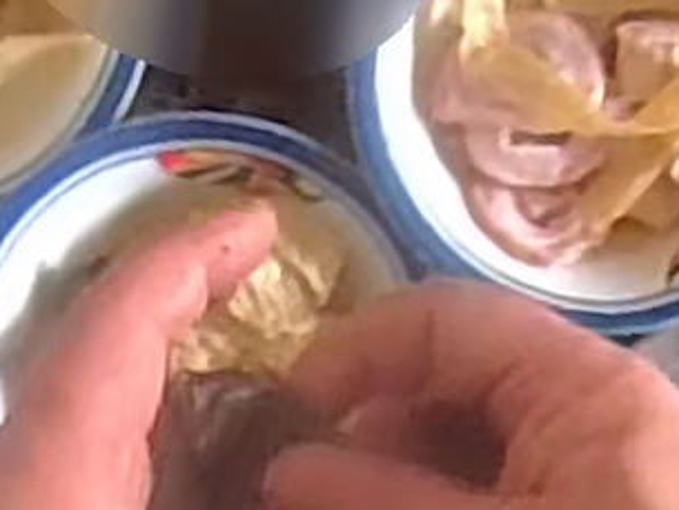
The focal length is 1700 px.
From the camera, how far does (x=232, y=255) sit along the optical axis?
357 mm

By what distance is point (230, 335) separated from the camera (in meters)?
0.460

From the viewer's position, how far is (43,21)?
478mm

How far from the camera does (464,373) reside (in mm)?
350

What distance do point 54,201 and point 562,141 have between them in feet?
0.438

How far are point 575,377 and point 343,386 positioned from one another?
0.049 metres

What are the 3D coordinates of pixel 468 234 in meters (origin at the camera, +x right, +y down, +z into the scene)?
(0.034, -0.005, 0.449)

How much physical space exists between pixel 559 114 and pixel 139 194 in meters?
0.113

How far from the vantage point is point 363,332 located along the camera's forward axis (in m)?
0.355

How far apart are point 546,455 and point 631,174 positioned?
0.137 meters

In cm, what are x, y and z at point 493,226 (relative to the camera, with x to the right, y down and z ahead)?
(4.1, -0.8, 45.2)

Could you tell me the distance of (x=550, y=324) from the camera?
0.347 meters

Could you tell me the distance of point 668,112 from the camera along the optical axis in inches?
17.32

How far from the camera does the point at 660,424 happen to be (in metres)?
0.327

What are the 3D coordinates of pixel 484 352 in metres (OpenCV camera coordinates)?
(0.030, 0.020, 0.349)

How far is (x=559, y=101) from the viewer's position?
0.440 m

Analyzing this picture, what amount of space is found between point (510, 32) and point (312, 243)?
7.7 cm

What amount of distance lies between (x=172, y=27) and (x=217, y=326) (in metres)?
0.085
